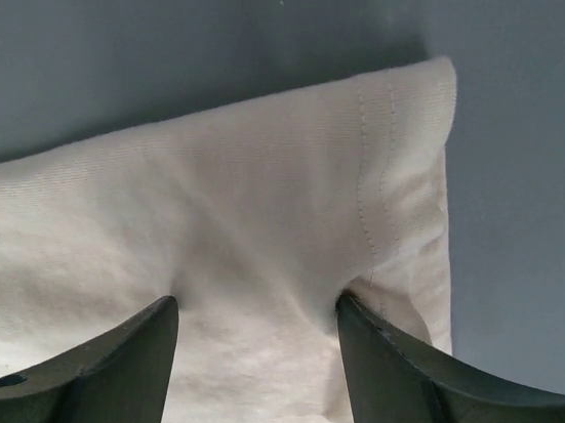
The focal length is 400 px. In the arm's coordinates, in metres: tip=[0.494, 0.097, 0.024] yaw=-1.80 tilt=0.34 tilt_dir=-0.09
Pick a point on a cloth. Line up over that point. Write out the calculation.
Cloth: at (250, 209)
Going straight down, the gripper lands at: (257, 303)
Gap right in the picture ≈ -0.001 m
Gap up in the picture ≈ 0.041 m
Picture right, in the arm's axes = (cos(yaw), sin(yaw)) = (cos(-1.80), sin(-1.80)) = (-0.227, -0.974)
Picture up, in the arm's axes = (-sin(yaw), cos(yaw)) = (0.974, -0.227)
Move = gap right × picture right + gap up × picture up = -0.001 × (-0.227, -0.974) + 0.041 × (0.974, -0.227) = (0.040, -0.008) m
Target = tip + move = (0.494, 0.097) + (0.040, -0.008) = (0.534, 0.089) m
Distance to move = √(0.040² + (-0.008)²) = 0.041 m
Lined up already (within 0.02 m)? 0.041 ≥ 0.02, so no
